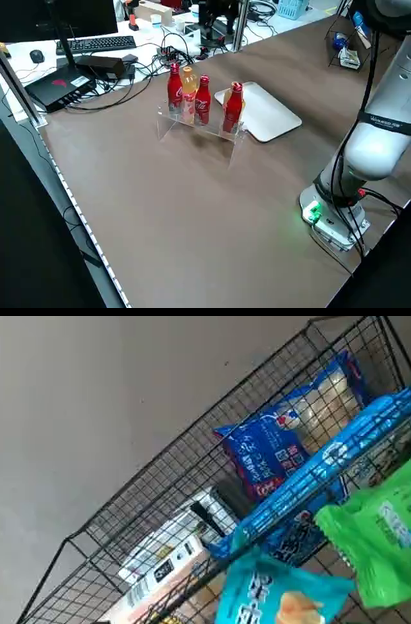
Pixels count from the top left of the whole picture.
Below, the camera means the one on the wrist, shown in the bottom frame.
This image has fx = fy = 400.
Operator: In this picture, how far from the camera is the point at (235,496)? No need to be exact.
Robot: 0.54 meters
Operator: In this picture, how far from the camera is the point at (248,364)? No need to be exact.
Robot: 0.53 meters
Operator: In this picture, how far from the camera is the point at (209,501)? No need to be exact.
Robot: 0.50 meters
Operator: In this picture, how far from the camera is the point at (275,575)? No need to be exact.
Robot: 0.16 meters
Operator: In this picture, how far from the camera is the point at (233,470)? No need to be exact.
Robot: 0.54 meters
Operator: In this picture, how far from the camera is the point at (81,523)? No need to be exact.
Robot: 0.58 meters
